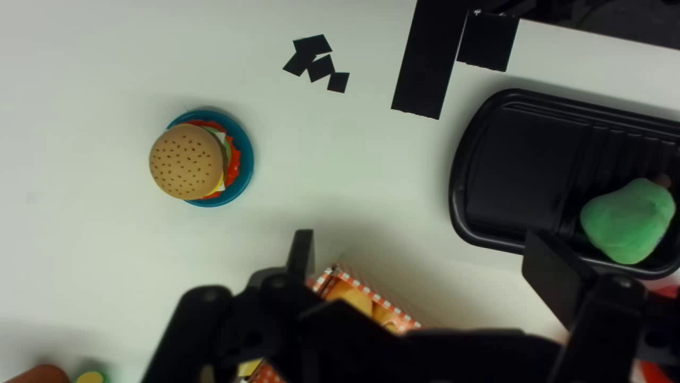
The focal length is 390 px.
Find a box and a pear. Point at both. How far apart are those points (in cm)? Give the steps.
Box: at (366, 290), depth ≈ 33.1 cm
Pear: at (630, 221), depth ≈ 35.6 cm
Gap in the image plane ≈ 24.8 cm
Depth gap = 35.6 − 33.1 = 2.5 cm
Distance = √(gap in the image plane² + depth gap²) = √(24.8² + 2.5²) = 24.9 cm
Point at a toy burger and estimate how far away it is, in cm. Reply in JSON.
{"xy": [189, 163], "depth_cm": 34.7}
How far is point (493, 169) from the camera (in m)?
0.406
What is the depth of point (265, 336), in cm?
11.6
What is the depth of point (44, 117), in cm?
41.1
